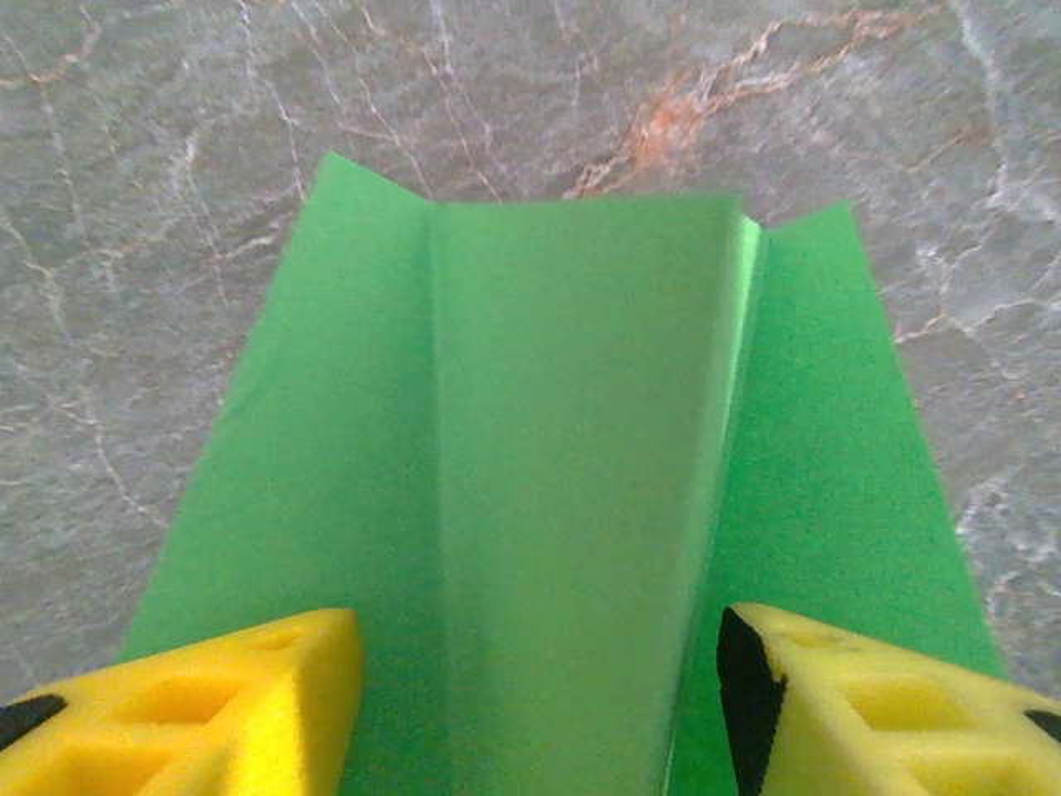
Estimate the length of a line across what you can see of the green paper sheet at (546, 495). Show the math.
Real size: about 12.5 cm
Edge pixels: (200, 461), (953, 536)
Size in the image = sqrt((953 - 200)^2 + (536 - 461)^2) = 757 px
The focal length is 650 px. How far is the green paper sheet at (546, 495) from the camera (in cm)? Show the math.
Distance from the camera = focal length * real size / size in the image = 650 * 12.5 / 757 = 10.7 cm
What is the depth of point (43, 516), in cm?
10.1
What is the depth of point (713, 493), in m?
0.106
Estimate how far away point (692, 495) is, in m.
0.102
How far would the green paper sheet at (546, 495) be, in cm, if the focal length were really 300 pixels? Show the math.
Distance from the camera = focal length * real size / size in the image = 300 * 12.5 / 757 = 5.0 cm
